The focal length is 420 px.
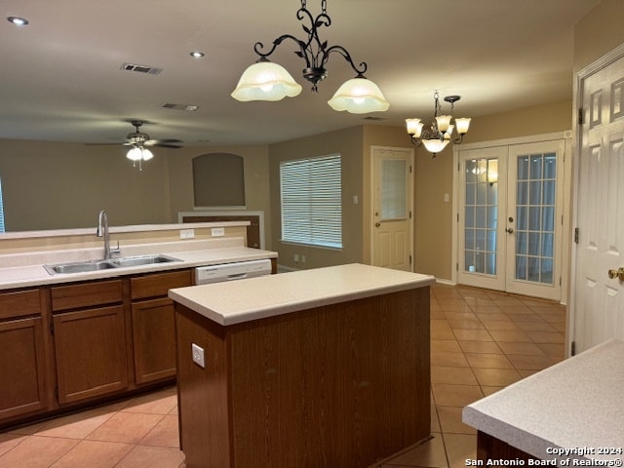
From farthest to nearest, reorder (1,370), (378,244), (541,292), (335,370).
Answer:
1. (378,244)
2. (541,292)
3. (1,370)
4. (335,370)

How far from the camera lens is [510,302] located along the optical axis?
516 centimetres

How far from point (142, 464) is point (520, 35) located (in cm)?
348

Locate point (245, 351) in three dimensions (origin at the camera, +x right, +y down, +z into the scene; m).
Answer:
(-0.26, 0.46, 1.63)

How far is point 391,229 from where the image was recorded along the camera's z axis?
6.33 meters

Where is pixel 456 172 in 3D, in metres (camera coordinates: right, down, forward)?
(2.07, -0.88, 5.98)

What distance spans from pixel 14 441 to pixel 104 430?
48cm

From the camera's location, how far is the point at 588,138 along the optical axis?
259 cm

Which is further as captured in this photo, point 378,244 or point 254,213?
point 254,213

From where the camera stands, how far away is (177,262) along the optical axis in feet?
9.73

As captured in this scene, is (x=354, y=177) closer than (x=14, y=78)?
No

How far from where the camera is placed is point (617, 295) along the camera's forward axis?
2289 mm

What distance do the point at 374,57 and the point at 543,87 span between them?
209cm

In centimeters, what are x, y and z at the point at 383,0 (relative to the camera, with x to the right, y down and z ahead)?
(40, -129, 231)

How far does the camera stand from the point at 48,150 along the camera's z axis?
7301 millimetres

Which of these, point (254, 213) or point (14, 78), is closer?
point (14, 78)

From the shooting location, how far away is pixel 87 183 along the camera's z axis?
25.2 feet

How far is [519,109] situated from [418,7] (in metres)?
3.45

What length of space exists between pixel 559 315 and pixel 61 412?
476cm

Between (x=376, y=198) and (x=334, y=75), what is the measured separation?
2734 millimetres

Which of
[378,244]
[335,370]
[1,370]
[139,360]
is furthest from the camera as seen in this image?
[378,244]

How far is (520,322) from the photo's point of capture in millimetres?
4422

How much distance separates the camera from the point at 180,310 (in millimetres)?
1916
